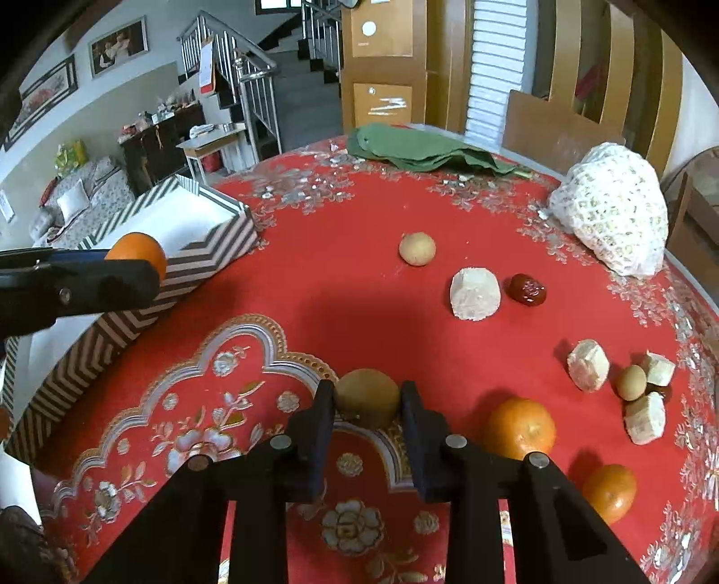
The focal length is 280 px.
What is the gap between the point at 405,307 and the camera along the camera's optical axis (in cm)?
17.0

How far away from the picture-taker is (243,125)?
5.469 feet

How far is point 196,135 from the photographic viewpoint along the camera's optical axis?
1.861 m

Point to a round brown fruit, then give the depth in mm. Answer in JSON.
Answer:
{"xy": [367, 397], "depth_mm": 107}

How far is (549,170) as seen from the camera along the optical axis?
1.198 feet

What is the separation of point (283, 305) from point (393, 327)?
0.236 ft

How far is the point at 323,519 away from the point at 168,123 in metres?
3.461

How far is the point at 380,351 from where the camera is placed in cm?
15.2

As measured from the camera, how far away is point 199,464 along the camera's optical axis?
62mm

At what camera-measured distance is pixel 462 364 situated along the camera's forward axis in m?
0.145

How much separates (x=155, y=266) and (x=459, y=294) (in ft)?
0.500

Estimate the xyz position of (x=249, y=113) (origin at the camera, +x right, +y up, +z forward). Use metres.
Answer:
(-0.799, 1.467, 1.451)

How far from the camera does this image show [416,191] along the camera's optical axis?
268mm

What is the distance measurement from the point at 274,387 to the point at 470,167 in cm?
36.3

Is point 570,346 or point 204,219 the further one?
point 204,219

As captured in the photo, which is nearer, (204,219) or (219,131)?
(204,219)

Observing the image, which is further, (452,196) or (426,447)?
(452,196)

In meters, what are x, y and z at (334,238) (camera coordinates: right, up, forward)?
(-0.022, 0.065, 0.216)
